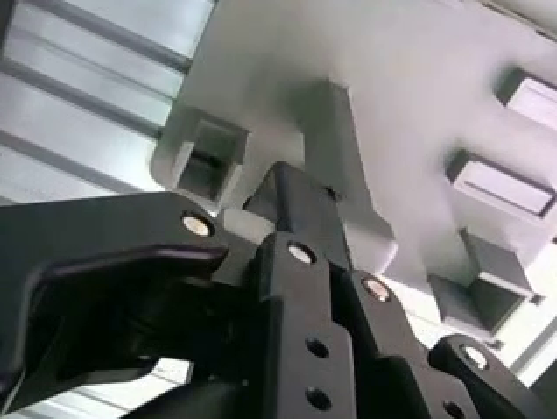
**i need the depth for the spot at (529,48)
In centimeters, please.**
33.7 centimeters

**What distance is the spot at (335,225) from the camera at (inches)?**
6.0 inches

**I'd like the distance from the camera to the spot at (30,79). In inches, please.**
13.8 inches

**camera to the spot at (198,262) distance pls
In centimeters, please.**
11.5 centimeters

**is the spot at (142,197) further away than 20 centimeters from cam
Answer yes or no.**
No

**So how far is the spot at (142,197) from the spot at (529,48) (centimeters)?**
27.3 centimeters

